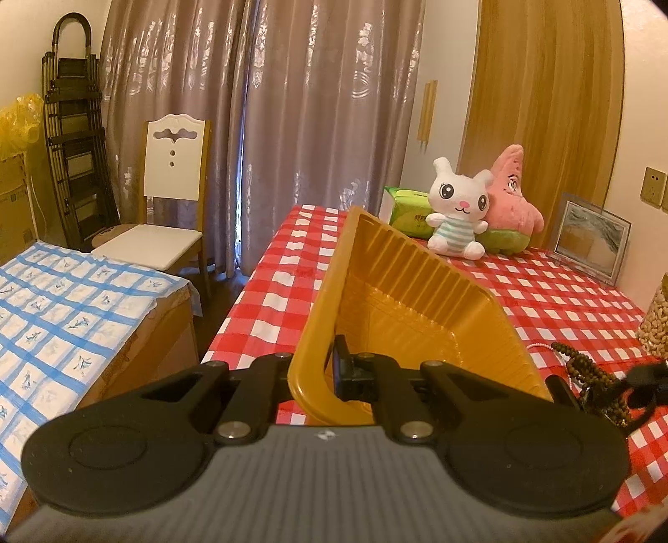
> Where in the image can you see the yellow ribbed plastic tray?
(401, 293)
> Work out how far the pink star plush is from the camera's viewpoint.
57.3 cm
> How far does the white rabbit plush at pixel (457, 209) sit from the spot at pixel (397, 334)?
35.1 cm
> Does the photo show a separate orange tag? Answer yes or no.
no
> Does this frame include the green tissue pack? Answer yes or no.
yes
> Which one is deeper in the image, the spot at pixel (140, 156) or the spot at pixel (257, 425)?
the spot at pixel (140, 156)
